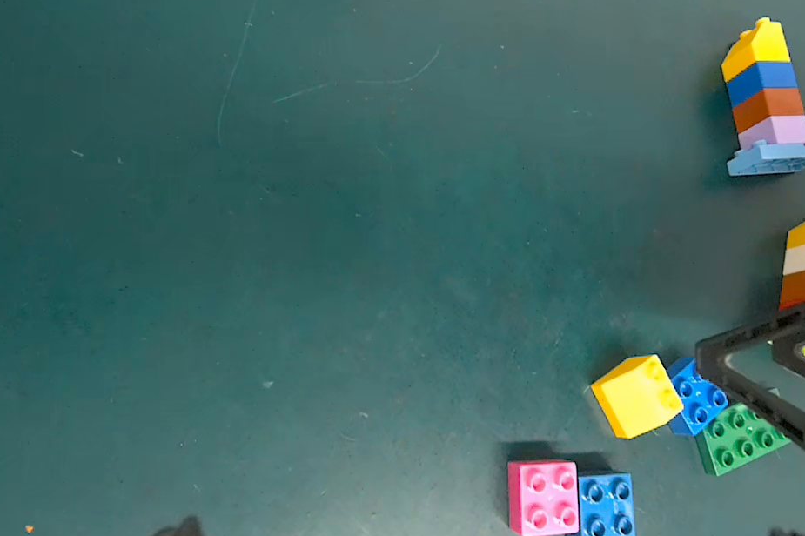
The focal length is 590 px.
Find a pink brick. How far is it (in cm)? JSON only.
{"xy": [543, 479], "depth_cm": 29.9}
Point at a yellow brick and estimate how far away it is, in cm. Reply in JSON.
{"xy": [636, 396], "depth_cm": 31.7}
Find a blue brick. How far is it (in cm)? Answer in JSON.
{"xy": [607, 490], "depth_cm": 31.1}
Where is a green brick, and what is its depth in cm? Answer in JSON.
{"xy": [741, 436], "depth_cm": 33.9}
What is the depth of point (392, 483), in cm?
29.1
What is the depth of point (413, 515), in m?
0.29
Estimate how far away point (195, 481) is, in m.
0.27
